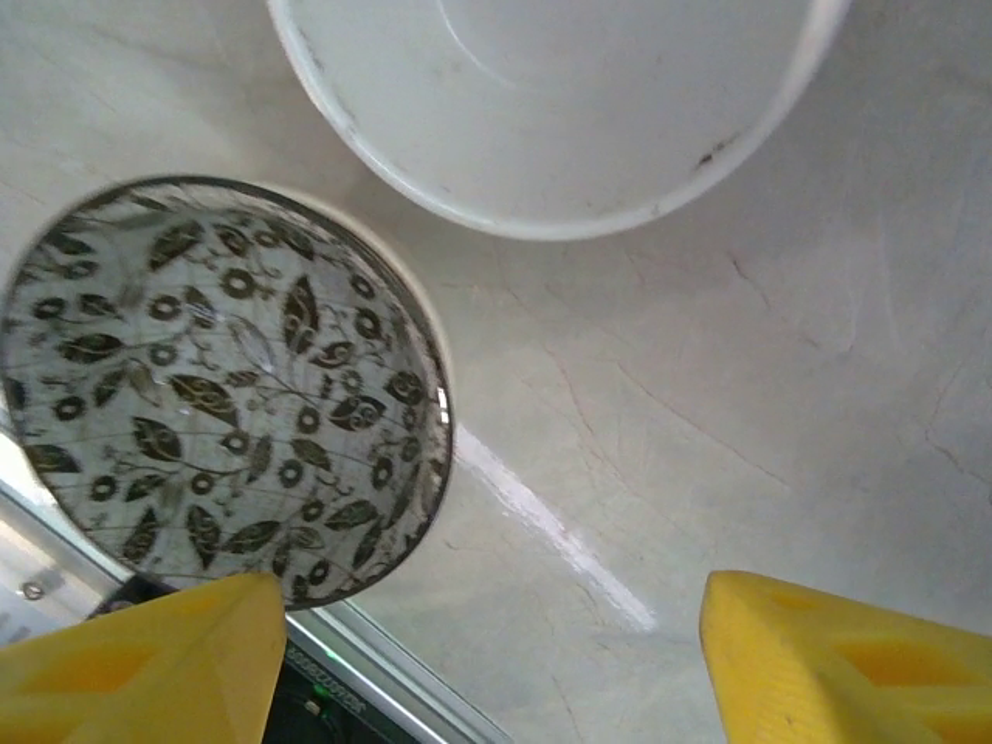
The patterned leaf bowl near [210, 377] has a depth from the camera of 193 mm.
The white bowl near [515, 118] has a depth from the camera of 167 mm.
